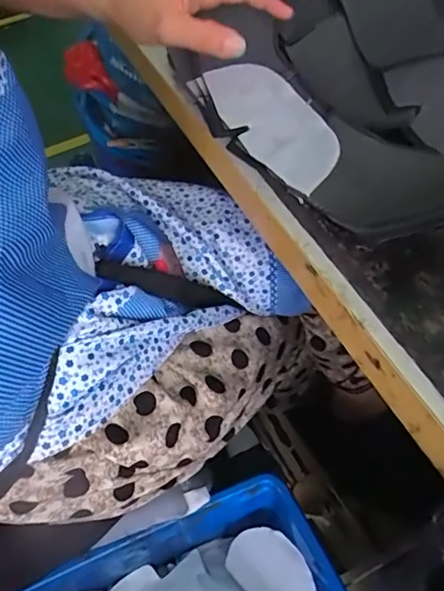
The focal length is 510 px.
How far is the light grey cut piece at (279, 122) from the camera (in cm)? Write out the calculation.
Edge pixels: (204, 72), (316, 188)
Real size ≈ 12.4 cm
Size in pixels = √((316 − 204)² + (188 − 72)²) = 161 px
Depth = focal length × real size / size in pixels = 510 × 12.4 / 161 = 39.3 cm
